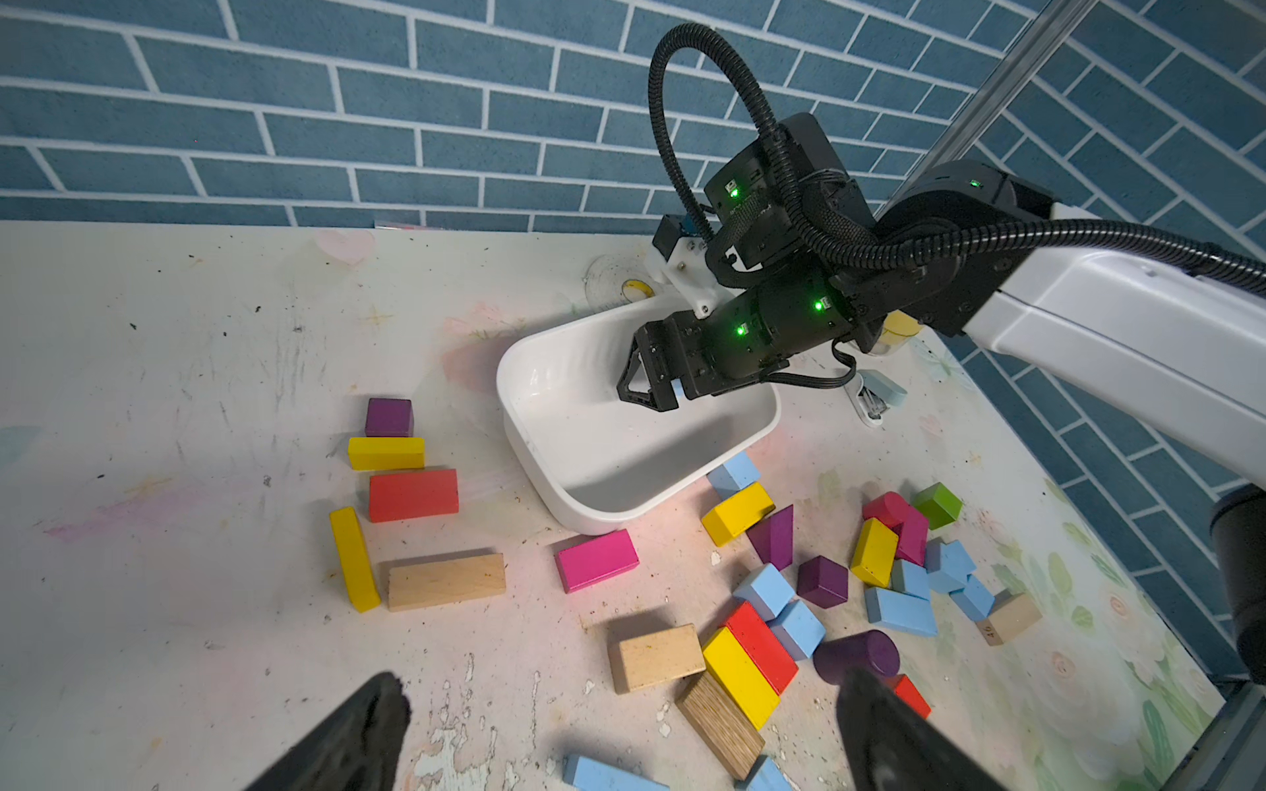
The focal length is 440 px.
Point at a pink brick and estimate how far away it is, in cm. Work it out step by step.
Location: (600, 558)
Edges: (559, 574), (633, 546)
Size in pixels = √((633 - 559)² + (574 - 546)²) = 79 px
Real size ≈ 6.0 cm
Depth = focal length × real size / size in pixels = 440 × 6.0 / 79 = 33.4 cm
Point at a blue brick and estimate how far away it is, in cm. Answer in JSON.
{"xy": [191, 70], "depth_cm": 33.1}
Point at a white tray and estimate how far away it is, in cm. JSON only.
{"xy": [608, 457], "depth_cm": 39.8}
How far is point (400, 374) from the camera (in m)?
0.382
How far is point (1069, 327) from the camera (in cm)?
19.9
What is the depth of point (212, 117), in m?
0.358
